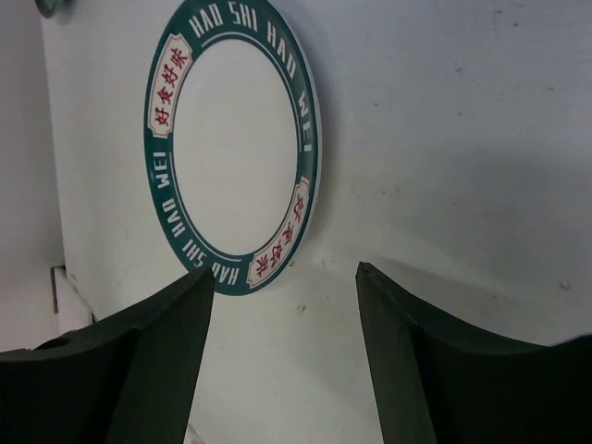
From this vantage point, how far off is the spot at pixel [527, 277]?
Roughly 12.3 cm
From this vantage point, how far off is the spot at pixel [481, 26]?
Roughly 12.3 cm
From this vantage point, how far off is the spot at pixel [85, 345]?
Roughly 7.1 cm
From this vantage point, how far off is the spot at pixel [266, 316]?
Roughly 23.0 cm
From this vantage point, how far off is the spot at pixel [289, 64]?
Roughly 17.4 cm
